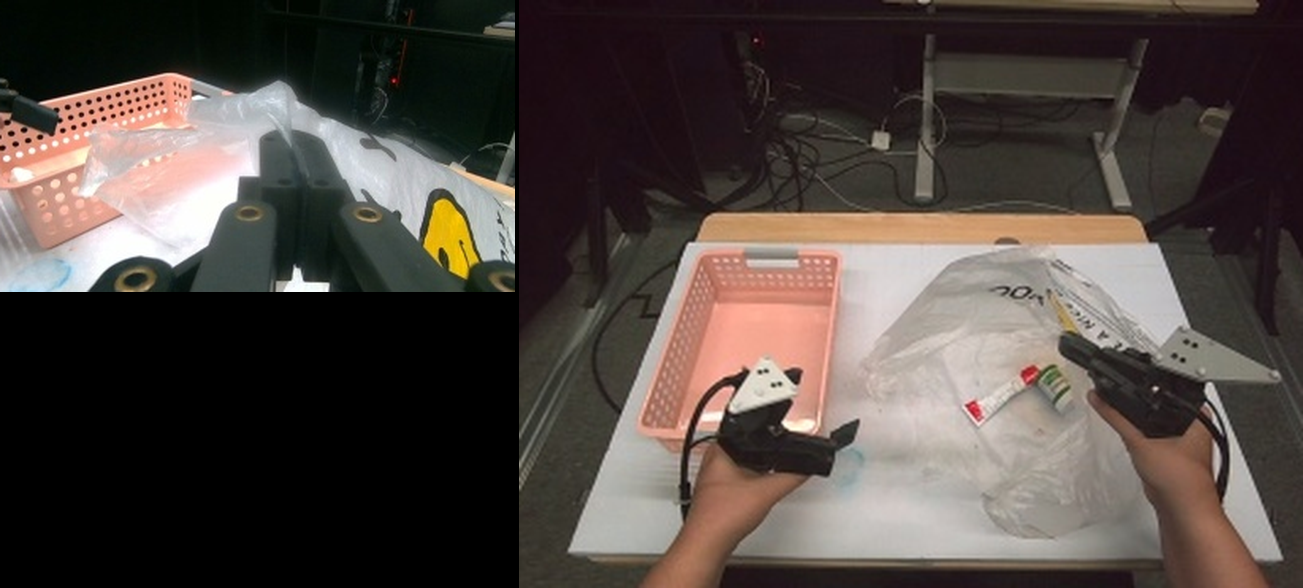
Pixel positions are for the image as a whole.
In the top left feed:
Operator: Less than 3 m from the camera: is that where point [485, 151] is?
Robot: yes
Operator: Along the viewing direction, how far away is point [317, 278], in m?
Robot: around 0.085 m
Operator: Work out which of point [303, 51] and point [178, 237] is closer to the camera.
Robot: point [178, 237]
Operator: Measure the straight-line distance from point [178, 237] to point [76, 239]. Answer in m.
Robot: around 0.106 m
Operator: closest to cam between point [76, 239] and point [27, 284]?
Robot: point [27, 284]
Operator: How far does the camera sit from point [290, 227], in m?
Robot: around 0.084 m
Operator: Estimate the distance that separates point [303, 51] and point [27, 284]. Answer in m.
Robot: around 1.374 m
